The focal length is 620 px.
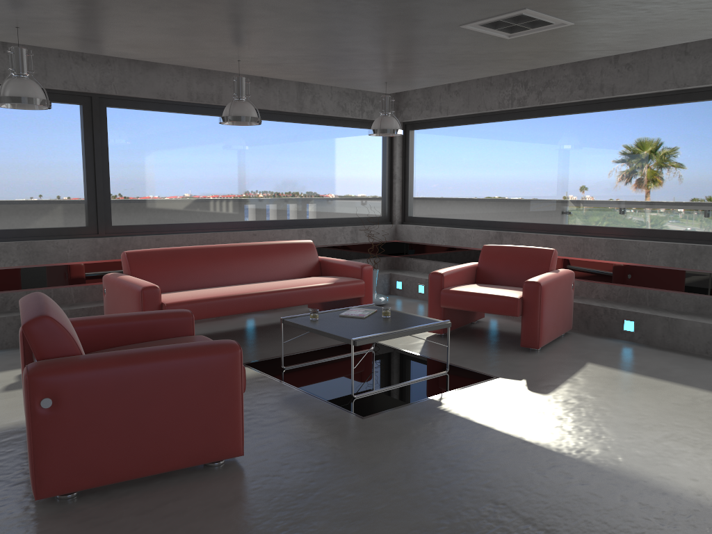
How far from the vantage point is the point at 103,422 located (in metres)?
2.96

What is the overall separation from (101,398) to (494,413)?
2470mm

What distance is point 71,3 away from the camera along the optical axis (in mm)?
3892

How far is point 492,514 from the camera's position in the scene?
2.84m

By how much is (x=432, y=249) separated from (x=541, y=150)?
205cm

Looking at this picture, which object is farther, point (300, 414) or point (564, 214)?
point (564, 214)

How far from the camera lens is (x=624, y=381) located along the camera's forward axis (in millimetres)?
4828

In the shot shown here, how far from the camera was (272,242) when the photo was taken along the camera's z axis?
7.01 meters

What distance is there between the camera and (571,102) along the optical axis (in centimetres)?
694

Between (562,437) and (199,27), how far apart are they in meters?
3.71

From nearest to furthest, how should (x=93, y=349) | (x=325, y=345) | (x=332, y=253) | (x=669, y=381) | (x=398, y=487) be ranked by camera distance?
1. (x=398, y=487)
2. (x=93, y=349)
3. (x=669, y=381)
4. (x=325, y=345)
5. (x=332, y=253)

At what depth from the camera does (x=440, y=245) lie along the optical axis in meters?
8.51

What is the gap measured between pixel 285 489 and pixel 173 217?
186 inches

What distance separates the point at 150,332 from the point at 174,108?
376 cm

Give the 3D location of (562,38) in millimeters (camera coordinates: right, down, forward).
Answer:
(1591, -1757, 4742)

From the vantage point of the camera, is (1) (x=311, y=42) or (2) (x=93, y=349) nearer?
(2) (x=93, y=349)

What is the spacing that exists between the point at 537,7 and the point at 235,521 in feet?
11.4

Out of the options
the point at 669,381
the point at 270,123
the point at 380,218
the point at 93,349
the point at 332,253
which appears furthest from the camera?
the point at 380,218

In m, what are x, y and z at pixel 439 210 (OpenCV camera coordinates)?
(1.18, -0.80, 8.74)

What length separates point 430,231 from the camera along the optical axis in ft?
28.3

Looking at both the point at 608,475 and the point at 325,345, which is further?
the point at 325,345

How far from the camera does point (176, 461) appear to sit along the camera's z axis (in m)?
3.17

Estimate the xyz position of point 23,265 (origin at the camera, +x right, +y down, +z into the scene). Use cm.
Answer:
(-326, -1, 606)
